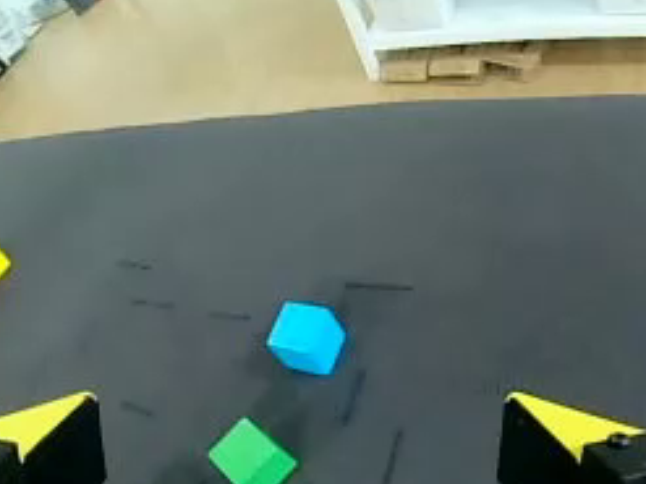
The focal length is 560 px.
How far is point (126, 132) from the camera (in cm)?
61.9
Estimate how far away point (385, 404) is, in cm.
28.9
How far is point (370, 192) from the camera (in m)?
0.404
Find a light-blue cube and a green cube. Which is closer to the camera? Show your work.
Light-blue cube: at (307, 338), depth ≈ 30.2 cm
Green cube: at (247, 456), depth ≈ 26.3 cm
Compare the depths: 26.3 < 30.2
Closer: green cube
